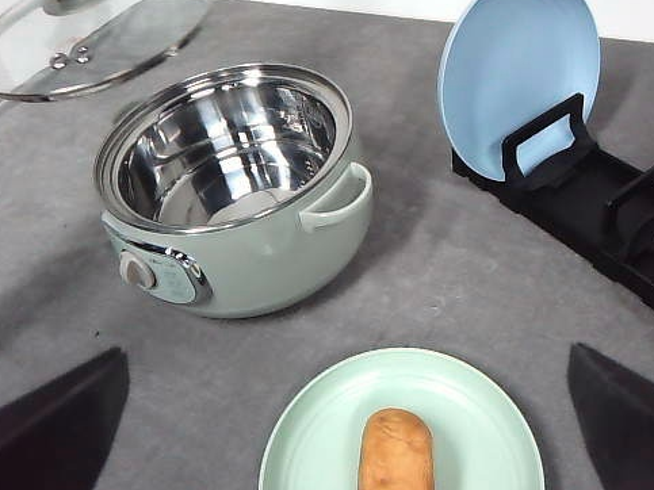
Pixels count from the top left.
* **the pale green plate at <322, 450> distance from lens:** 19 inches.
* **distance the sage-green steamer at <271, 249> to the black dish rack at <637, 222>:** 13 inches.
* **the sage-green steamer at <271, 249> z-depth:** 20 inches.
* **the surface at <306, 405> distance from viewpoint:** 19 inches.
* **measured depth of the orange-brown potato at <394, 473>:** 16 inches.
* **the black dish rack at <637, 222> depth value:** 22 inches.
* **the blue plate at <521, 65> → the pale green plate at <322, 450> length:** 16 inches.
